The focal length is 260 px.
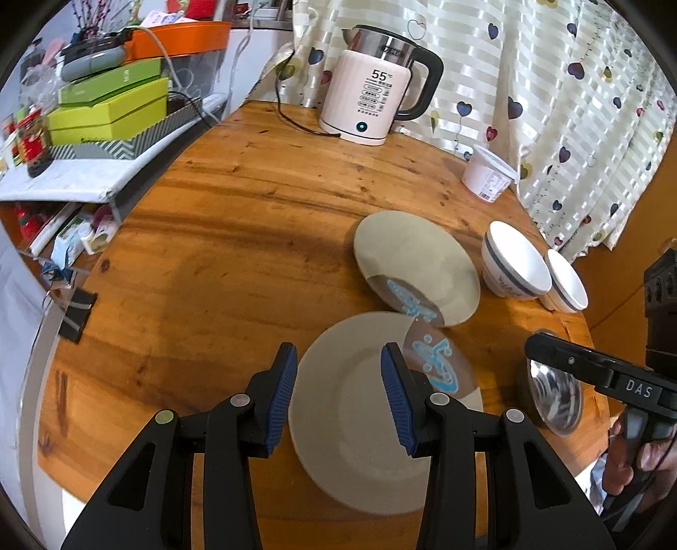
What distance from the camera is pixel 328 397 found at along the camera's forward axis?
0.547 ft

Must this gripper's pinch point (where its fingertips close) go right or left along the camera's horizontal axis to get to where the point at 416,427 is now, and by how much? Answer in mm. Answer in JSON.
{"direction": "right", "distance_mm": 24}

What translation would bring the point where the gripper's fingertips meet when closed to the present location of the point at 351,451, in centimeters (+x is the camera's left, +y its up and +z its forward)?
(-1.0, -7.8, 1.8)

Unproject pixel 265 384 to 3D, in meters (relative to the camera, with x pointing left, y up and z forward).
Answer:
(0.027, -0.038, 0.090)

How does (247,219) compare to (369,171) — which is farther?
(369,171)

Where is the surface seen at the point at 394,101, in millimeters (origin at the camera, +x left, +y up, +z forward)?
(-109, 342, 392)

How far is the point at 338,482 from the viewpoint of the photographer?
0.420ft

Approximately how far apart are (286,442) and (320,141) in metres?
0.445

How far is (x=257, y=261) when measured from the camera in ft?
0.745

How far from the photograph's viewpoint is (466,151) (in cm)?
64.0

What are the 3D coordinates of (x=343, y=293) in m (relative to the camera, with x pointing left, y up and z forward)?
(-0.006, -0.009, 0.232)

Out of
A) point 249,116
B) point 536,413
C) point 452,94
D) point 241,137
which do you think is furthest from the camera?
point 452,94

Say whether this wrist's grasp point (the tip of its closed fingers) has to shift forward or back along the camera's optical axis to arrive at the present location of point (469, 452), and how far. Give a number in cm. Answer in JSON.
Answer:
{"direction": "back", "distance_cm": 7.9}

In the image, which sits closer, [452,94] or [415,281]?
[415,281]

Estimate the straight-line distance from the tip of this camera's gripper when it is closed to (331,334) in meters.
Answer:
0.057

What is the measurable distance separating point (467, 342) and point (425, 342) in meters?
0.071

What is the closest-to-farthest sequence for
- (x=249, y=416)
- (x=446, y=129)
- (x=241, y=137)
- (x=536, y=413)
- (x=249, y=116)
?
1. (x=249, y=416)
2. (x=536, y=413)
3. (x=241, y=137)
4. (x=249, y=116)
5. (x=446, y=129)

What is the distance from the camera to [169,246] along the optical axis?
210mm

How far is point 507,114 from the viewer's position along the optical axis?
481 millimetres

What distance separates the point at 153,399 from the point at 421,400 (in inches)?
6.75

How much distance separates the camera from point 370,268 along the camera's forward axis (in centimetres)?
23.3

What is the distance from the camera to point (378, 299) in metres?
0.237

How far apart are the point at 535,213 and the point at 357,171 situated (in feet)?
2.903

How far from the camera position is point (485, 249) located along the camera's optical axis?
263mm

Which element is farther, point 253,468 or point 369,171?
point 369,171

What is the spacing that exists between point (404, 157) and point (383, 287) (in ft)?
1.208

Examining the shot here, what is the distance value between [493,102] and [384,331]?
0.743 meters
